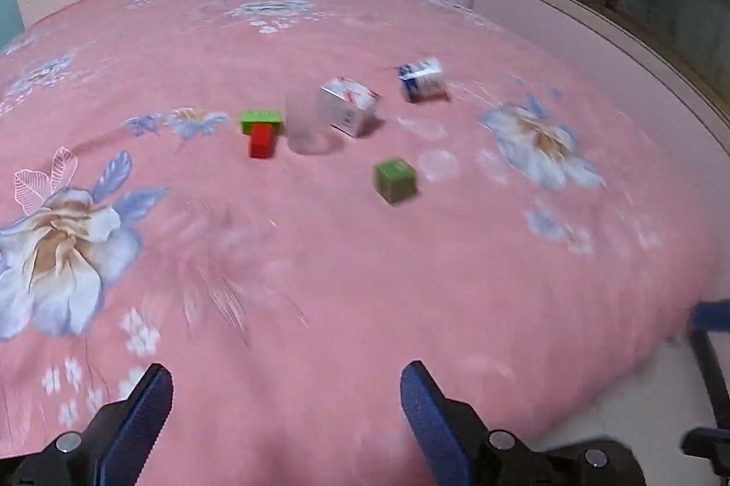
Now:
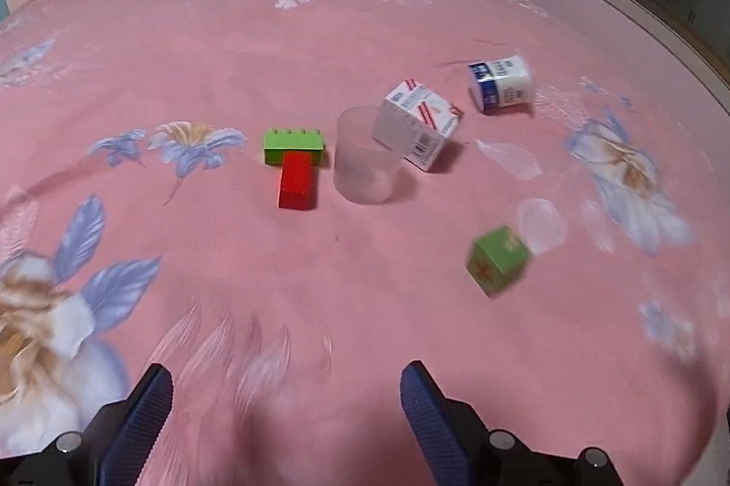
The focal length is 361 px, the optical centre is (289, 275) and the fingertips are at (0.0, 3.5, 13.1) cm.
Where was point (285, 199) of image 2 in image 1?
[253, 152]
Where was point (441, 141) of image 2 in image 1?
[361, 114]
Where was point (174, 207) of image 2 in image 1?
[180, 157]
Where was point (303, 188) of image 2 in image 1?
[265, 144]
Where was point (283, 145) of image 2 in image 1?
[253, 119]
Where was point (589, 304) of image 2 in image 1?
[475, 211]
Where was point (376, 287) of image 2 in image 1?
[309, 197]
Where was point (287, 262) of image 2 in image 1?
[252, 186]
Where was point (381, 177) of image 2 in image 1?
[320, 138]
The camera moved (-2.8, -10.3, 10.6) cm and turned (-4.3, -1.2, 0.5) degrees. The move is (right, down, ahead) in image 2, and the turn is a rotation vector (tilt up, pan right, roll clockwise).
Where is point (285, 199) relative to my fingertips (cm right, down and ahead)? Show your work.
Same point in image 1: (253, 152)
Lens distortion: too large to triangulate
Estimated depth ≈ 23.7 cm
Right of the camera = (x - centre x) · depth / focal length = (285 - 289) · 23.7 / 361 = -0.3 cm
Down from the camera = (y - centre y) · depth / focal length = (199 - 275) · 23.7 / 361 = -5.0 cm
Offset = (right, down, depth) - fingertips = (-0.3, -5.0, 23.7) - (0.0, 3.5, 13.1) = (-0.3, -8.5, 10.6) cm
Between the fingers? no
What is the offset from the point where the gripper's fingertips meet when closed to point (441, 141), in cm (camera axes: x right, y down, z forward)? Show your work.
Same point in image 1: (361, 114)
Lens distortion: too large to triangulate
Estimated depth ≈ 22.9 cm
Right of the camera ≈ 10.8 cm
Down from the camera ≈ -9.6 cm
Offset = (right, down, depth) - fingertips = (10.8, -9.6, 22.9) - (0.0, 3.5, 13.1) = (10.8, -13.1, 9.8) cm
Between the fingers? no
